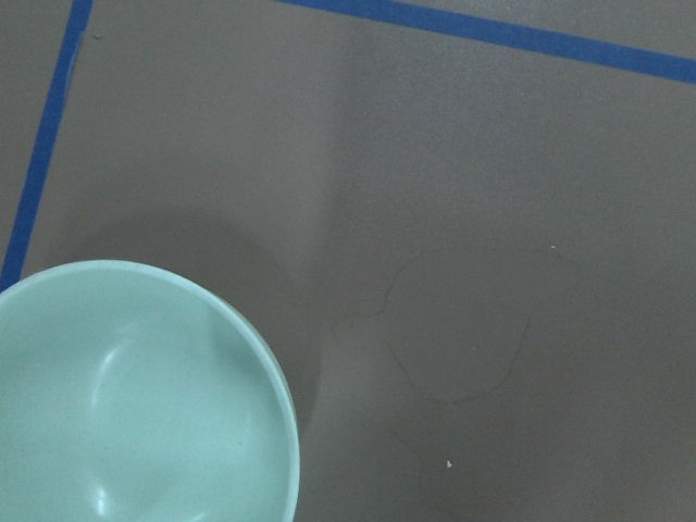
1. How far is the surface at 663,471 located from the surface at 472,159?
6.0 in
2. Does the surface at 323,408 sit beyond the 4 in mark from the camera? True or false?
true
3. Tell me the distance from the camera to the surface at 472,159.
8.6 in
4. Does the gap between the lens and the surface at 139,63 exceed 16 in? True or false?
false
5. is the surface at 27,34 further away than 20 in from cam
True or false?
false
